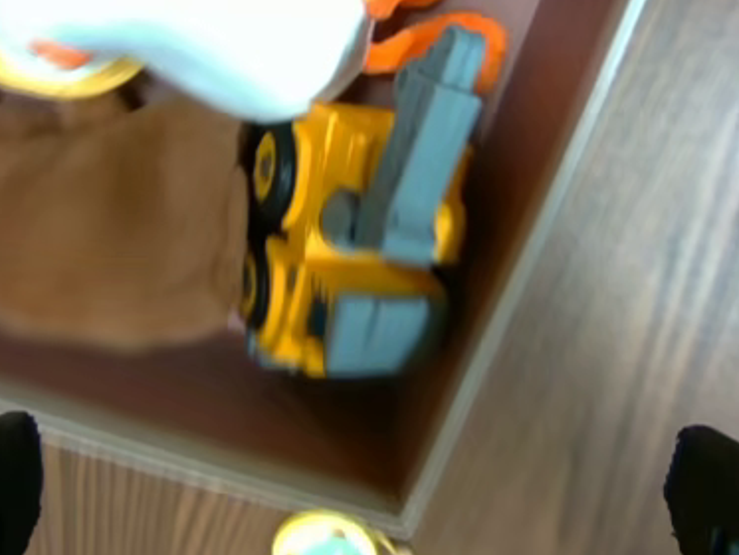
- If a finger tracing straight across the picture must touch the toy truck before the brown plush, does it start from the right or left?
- Right.
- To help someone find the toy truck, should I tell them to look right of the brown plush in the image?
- Yes.
